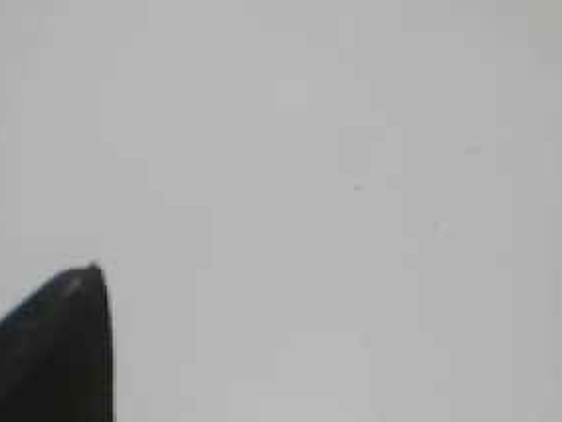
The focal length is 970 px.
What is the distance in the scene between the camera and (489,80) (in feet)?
1.468

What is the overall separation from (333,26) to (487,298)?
0.166 m

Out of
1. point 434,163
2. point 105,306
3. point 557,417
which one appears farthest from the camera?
point 434,163

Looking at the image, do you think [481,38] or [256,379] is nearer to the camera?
[256,379]

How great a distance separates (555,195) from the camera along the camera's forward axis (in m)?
0.406

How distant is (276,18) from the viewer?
484 mm

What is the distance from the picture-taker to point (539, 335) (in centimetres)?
37.1

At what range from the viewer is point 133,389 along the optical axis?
0.373 metres

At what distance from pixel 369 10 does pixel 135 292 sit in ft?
0.611

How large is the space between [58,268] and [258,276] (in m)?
0.082

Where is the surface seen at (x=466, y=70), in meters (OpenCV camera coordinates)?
(0.088, -0.066, 0.452)

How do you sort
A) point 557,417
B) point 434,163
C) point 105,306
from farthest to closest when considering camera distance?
point 434,163 → point 557,417 → point 105,306

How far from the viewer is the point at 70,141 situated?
446mm

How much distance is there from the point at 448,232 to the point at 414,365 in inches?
2.38

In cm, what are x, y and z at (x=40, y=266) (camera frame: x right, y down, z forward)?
(-9.7, 2.1, 40.8)

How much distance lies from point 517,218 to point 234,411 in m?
0.137

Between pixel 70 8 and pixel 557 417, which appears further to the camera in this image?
pixel 70 8

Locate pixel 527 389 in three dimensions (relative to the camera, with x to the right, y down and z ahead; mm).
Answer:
(89, 64, 359)

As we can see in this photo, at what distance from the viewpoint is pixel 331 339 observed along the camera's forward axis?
0.378 metres

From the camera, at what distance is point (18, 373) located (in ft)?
0.314

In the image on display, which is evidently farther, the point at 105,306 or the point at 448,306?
the point at 448,306

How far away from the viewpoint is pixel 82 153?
1.448 feet

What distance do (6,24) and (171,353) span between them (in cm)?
21.0
